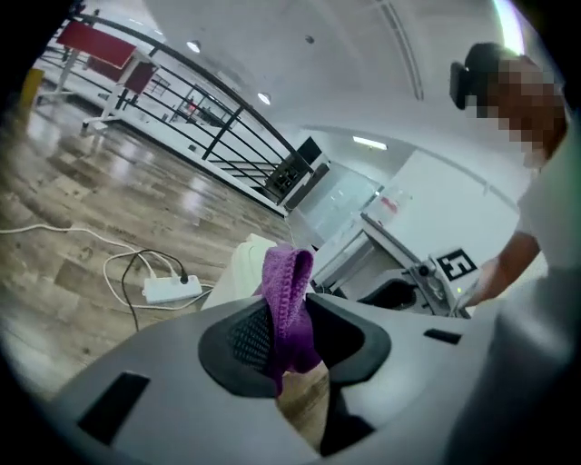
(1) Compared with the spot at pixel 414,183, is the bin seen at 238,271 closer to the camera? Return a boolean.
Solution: true
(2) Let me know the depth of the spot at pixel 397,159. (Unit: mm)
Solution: 2815 mm
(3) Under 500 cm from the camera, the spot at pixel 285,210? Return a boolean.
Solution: true
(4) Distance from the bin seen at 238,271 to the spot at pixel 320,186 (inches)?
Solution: 195.8 in
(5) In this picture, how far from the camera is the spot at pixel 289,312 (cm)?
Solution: 9.1 cm
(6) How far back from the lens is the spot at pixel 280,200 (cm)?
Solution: 251.6 cm
